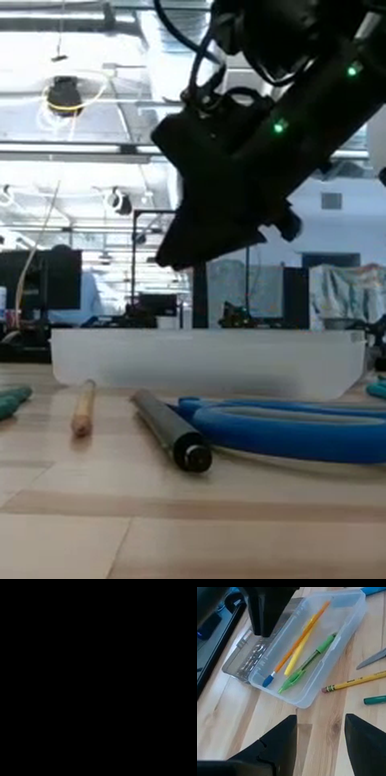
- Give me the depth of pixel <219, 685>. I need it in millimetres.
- 505 millimeters
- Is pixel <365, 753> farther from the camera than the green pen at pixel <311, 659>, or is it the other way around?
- The green pen at pixel <311, 659>
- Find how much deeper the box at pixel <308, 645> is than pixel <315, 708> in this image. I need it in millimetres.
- 82 millimeters
